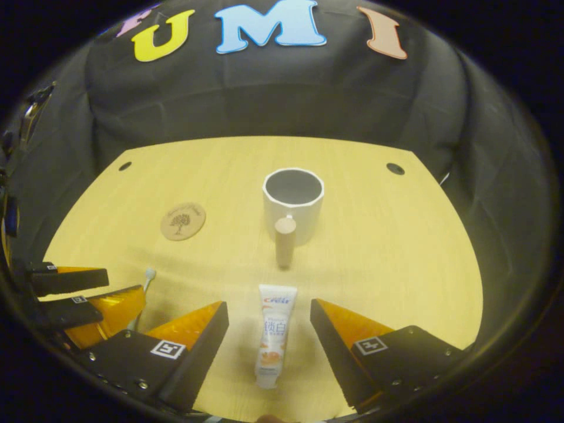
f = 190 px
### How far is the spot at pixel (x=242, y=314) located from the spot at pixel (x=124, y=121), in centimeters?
95.3 centimeters

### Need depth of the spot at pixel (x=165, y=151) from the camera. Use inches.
21.2 inches

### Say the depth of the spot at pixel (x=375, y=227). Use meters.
0.306 meters

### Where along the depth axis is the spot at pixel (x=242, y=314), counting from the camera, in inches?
8.2 inches

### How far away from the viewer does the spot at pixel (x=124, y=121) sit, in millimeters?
527 millimeters

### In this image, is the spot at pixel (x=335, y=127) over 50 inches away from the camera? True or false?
False

